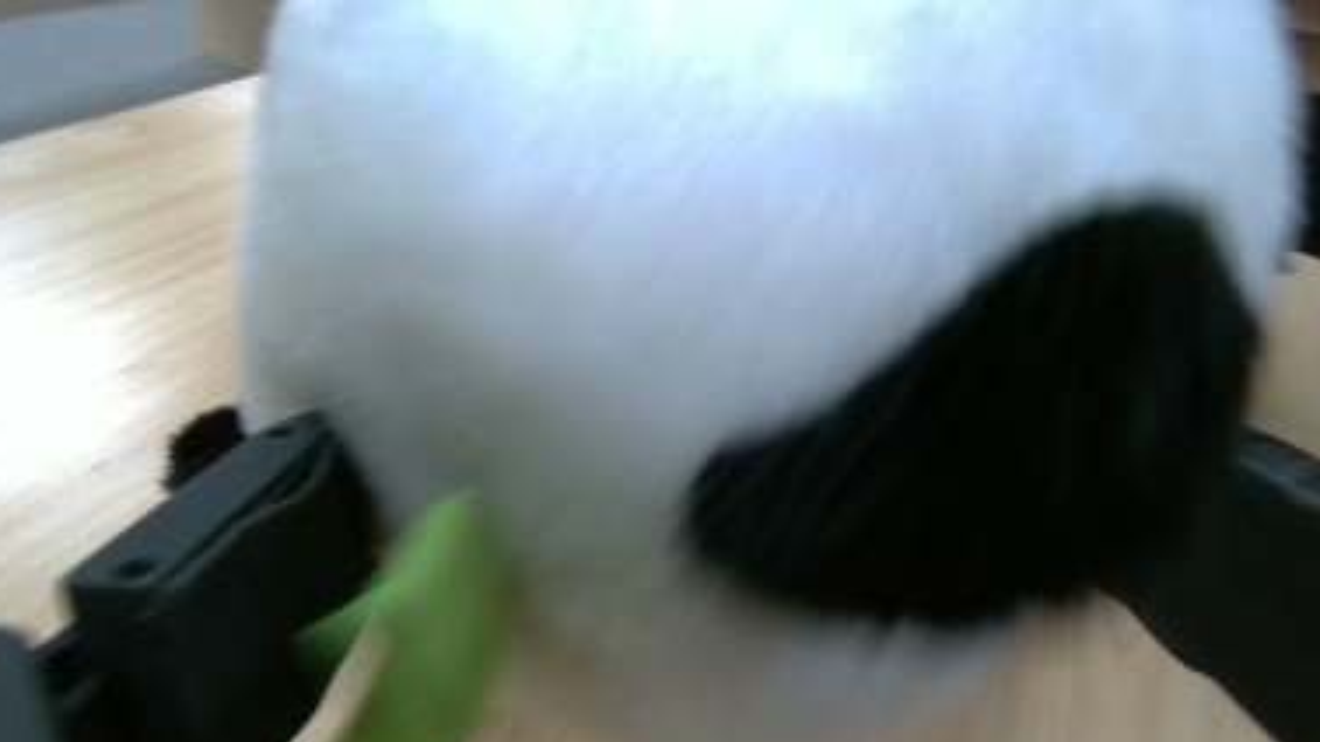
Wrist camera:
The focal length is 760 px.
how long is the thing, the black ear near <1003, 467>
Give it in meters.
Answer:
roughly 0.050 metres
